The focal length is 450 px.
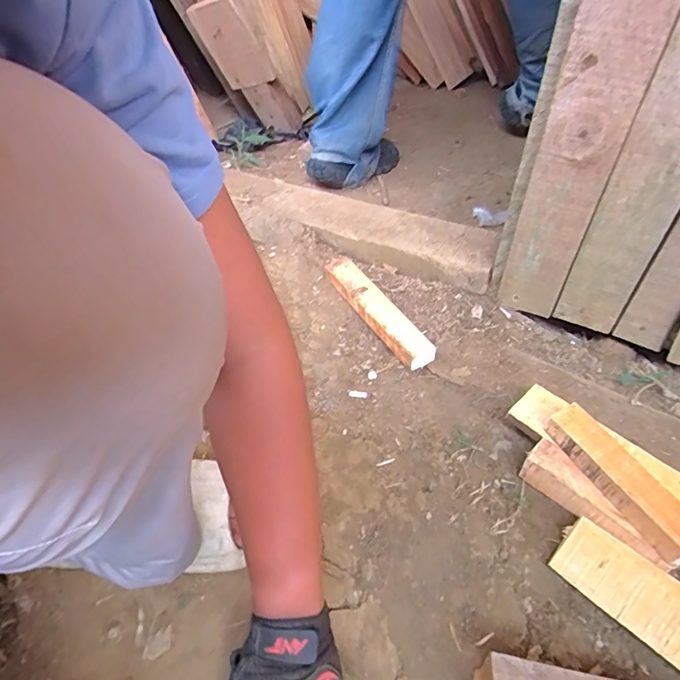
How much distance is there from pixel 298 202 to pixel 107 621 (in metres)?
0.78

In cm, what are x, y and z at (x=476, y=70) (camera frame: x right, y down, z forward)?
(52.5, -103.6, 172.5)

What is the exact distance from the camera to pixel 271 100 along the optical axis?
1334 mm

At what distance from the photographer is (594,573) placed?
1.511ft

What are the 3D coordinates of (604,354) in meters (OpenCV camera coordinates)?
(0.428, 0.024, 0.726)

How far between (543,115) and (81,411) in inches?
24.82

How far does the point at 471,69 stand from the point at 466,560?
1.80 m

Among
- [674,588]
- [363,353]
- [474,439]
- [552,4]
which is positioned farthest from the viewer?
[552,4]

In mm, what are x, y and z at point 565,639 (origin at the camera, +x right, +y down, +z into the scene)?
(227, 301, 450)

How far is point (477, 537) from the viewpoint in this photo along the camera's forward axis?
1.715ft

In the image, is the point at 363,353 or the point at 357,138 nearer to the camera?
the point at 363,353

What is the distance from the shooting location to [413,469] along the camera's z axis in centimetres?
58.9

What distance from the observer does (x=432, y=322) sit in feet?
2.54

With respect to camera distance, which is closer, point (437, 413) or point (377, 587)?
point (377, 587)

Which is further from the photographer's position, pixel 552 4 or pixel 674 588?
pixel 552 4

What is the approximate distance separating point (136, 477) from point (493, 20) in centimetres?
198.4

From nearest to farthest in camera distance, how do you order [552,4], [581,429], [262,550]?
1. [262,550]
2. [581,429]
3. [552,4]

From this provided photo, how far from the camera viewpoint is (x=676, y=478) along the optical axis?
1.697 feet

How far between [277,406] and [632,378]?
1.981 ft

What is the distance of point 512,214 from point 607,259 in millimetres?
145

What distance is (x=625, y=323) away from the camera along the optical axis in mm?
679

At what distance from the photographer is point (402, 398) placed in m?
0.67

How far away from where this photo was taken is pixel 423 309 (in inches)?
31.42
